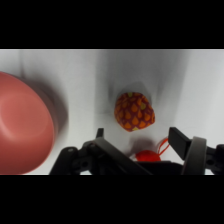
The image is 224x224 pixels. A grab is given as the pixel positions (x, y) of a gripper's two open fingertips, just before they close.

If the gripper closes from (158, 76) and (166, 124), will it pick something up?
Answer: No

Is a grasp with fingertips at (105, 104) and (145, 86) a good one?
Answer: No

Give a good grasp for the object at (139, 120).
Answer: [[112, 124], [151, 94]]

